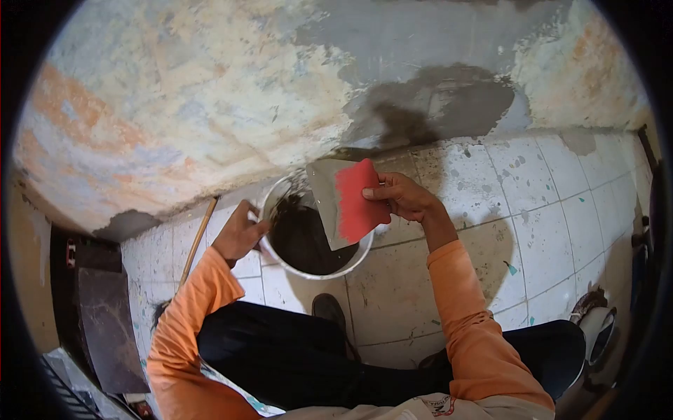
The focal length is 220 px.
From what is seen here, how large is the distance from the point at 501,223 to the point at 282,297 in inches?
30.79

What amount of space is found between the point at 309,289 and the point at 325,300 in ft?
0.233

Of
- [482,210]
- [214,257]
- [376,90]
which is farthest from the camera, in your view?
[482,210]

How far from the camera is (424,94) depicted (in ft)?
1.488

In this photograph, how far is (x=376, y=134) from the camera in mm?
611

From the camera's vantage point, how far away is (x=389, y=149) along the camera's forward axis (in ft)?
2.361

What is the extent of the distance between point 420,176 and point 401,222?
0.555 ft

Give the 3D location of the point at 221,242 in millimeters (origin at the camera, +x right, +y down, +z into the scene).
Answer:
(-189, 45, 312)

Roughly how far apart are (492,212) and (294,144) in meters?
0.676

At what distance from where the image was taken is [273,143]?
57.9cm

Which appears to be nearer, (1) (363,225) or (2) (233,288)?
(2) (233,288)

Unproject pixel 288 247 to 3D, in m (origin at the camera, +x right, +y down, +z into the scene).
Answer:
(-0.151, 0.099, 0.634)

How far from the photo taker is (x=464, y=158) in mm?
656

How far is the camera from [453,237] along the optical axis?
37.3 centimetres

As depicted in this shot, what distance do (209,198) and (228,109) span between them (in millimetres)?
572

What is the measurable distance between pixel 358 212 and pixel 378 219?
0.042m

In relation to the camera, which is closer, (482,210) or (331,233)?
(331,233)

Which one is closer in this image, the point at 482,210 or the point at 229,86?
the point at 229,86

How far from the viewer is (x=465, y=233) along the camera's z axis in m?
0.593

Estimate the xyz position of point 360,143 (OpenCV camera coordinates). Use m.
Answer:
(0.070, -0.222, 0.646)

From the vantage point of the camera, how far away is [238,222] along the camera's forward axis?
1.143ft

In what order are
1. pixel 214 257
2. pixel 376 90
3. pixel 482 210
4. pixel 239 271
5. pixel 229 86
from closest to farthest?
pixel 214 257
pixel 229 86
pixel 376 90
pixel 482 210
pixel 239 271

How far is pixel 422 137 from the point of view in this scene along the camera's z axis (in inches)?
25.99
